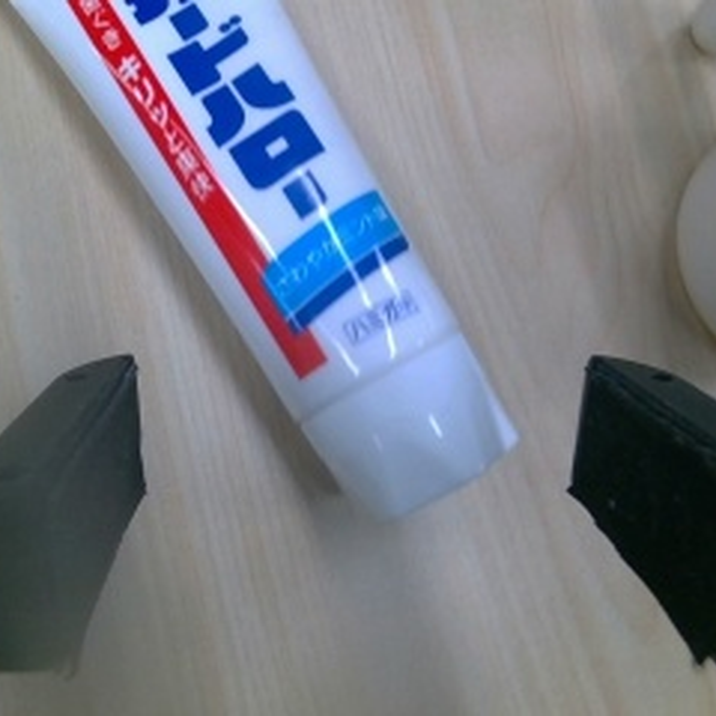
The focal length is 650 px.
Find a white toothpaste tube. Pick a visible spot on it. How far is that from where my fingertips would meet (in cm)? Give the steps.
Where the fingertips would meet: at (351, 395), depth ≈ 11.2 cm
White toothpaste tube: at (192, 76), depth ≈ 13.1 cm
Ahead = object depth - fingertip depth = 13.1 - 11.2 = 1.9 cm
Right of the fingertips ≈ -3.1 cm
Down from the fingertips ≈ -6.3 cm
Straight-line distance = sqrt(ahead^2 + right^2 + down^2) = sqrt(1.9^2 + (-3.1)^2 + (-6.3)^2) = 7.3 cm
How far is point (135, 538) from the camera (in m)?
0.149
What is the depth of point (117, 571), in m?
0.148
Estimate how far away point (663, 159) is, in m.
0.179
